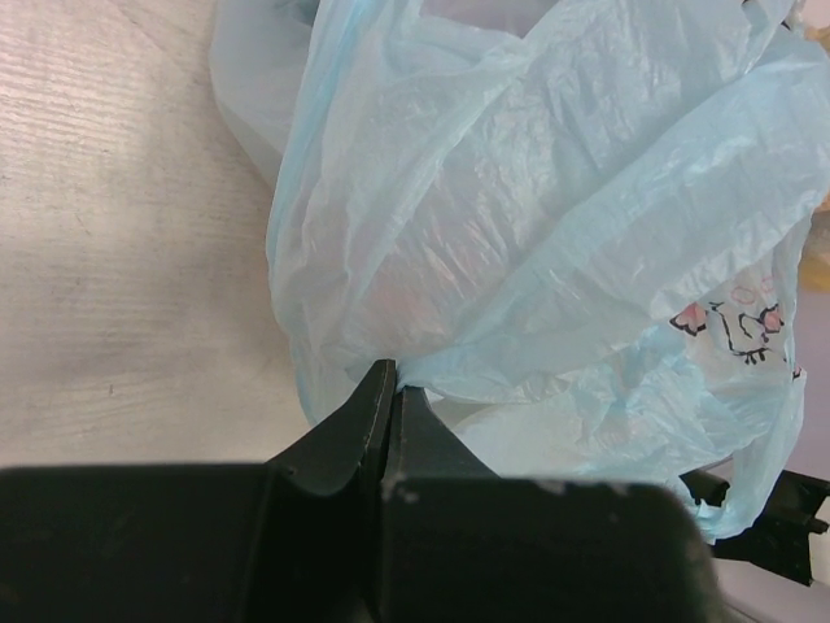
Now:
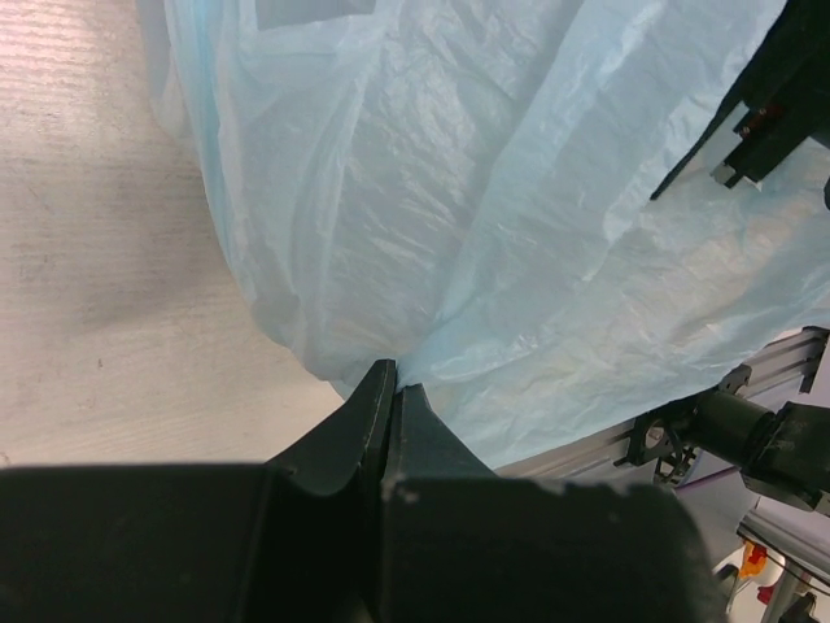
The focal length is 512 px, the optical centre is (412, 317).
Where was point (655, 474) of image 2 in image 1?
hidden
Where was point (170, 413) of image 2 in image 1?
[171, 447]
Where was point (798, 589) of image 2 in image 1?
out of view
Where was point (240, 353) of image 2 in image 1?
[245, 390]
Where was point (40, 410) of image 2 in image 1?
[45, 434]
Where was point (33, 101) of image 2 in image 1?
[93, 138]
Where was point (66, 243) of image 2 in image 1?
[100, 268]
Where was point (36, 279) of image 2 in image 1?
[66, 300]
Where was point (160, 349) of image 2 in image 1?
[170, 380]
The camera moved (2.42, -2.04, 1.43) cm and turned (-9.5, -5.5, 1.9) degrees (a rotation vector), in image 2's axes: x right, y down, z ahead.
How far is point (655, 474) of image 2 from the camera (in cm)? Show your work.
Match in image 1: hidden, so can't triangulate
Depth ≈ 51.6 cm
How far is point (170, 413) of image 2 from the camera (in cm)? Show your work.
Match in image 1: (171, 447)
Lens distortion: small
With the camera's turn undone = (171, 447) rotated by (9.5, 5.5, -1.9) degrees = (237, 363)
Disparity in x = 237 − 170 = 67 px
Pixels from centre = 237 − 412 = -175 px
Depth = (focal length × move right − pixels from centre × move ahead) ÷ disparity = (512 × 2.42 − (-175) × 1.43) ÷ 67 = (1239.04 − (-250.25)) ÷ 67 = 1489.29 ÷ 67 = 22.2 cm
